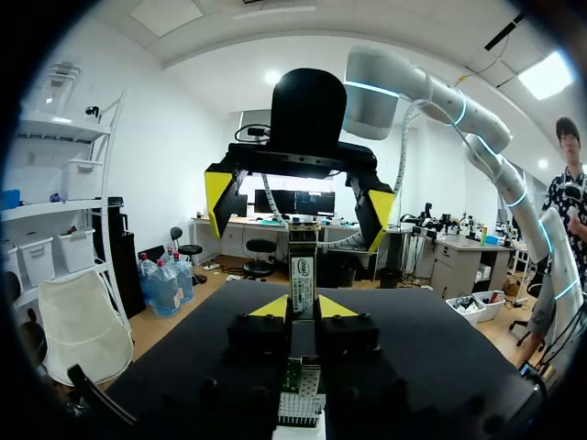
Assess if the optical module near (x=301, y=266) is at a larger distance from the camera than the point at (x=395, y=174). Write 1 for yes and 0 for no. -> 0
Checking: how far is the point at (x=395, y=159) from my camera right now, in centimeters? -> 275.6 cm.
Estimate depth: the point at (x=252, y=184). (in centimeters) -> 316.6 cm.
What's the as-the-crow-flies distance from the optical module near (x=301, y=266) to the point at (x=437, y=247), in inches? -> 83.3 in.
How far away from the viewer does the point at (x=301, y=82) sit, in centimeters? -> 13.9 cm.
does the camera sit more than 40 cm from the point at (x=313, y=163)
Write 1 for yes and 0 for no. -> 0
